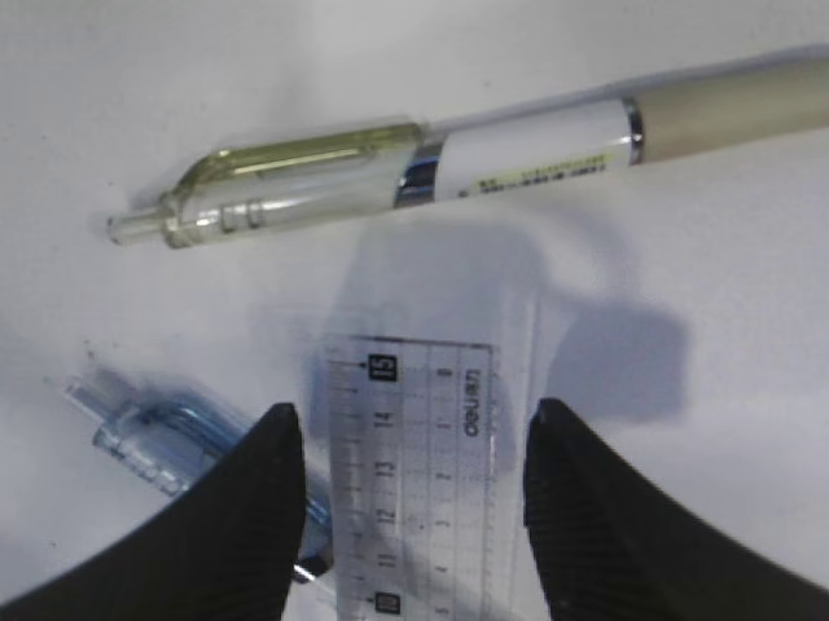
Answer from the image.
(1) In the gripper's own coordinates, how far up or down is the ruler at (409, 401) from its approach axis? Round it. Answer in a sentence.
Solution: In the tool frame, the up-or-down offset from the tool line to the ruler at (409, 401) is 1cm up.
